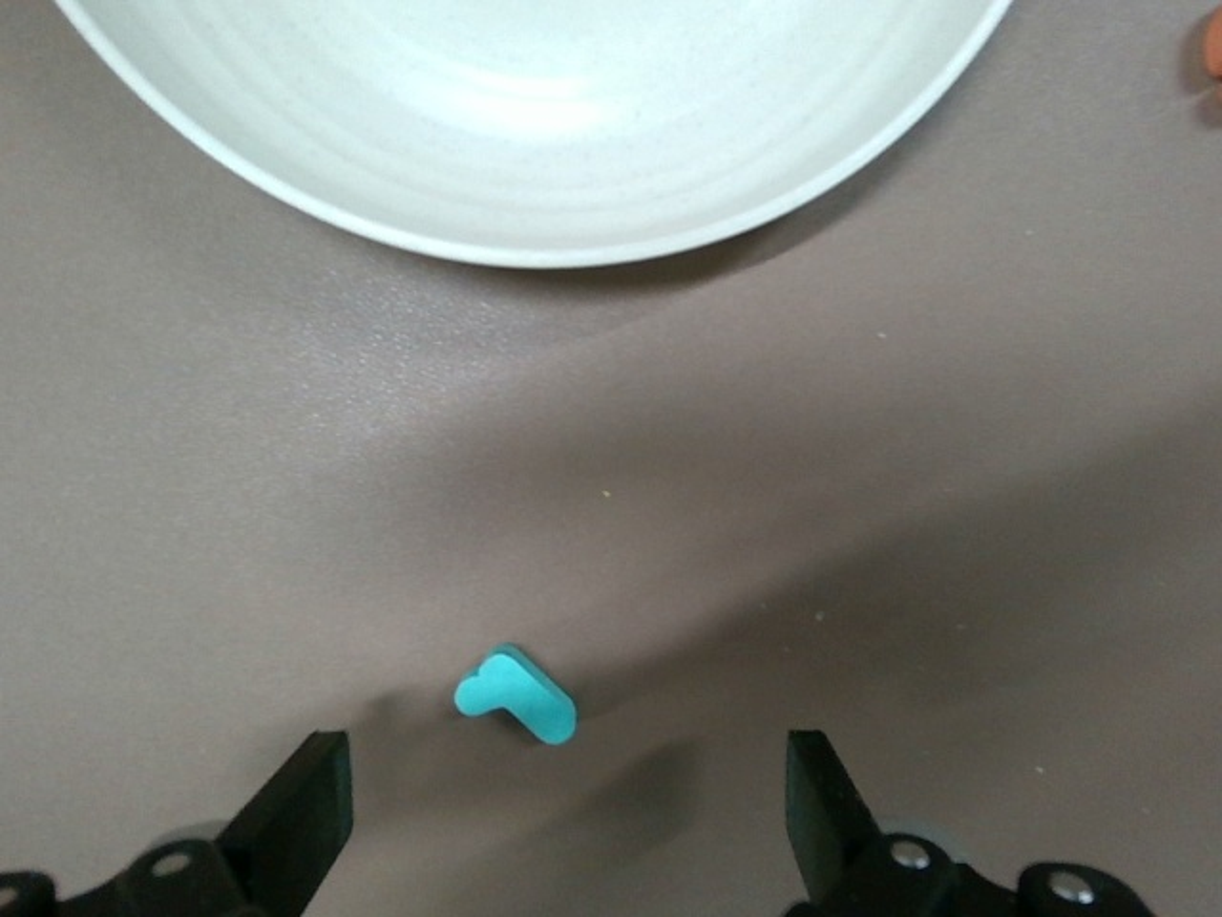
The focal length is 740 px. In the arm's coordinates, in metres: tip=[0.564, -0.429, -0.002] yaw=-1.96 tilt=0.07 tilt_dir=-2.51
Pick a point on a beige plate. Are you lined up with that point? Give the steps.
Beige plate: at (575, 98)
Spot straight below the gripper: (570, 740)
Gap right in the image ≈ 0.005 m
Gap up in the image ≈ 0.139 m
Image right, in the arm's axes = (cos(yaw), sin(yaw)) = (cos(-1.96), sin(-1.96)) = (-0.379, -0.925)
Image up, in the arm's axes = (-sin(yaw), cos(yaw)) = (0.925, -0.379)
Move = gap right × image right + gap up × image up = 0.005 × (-0.379, -0.925) + 0.139 × (0.925, -0.379) = (0.127, -0.057) m
Goal = tip + move = (0.564, -0.429) + (0.127, -0.057) = (0.691, -0.486) m
Distance to move = √(0.127² + (-0.057)²) = 0.139 m
Lined up (within 0.02 m)? 0.139 ≥ 0.02, so no
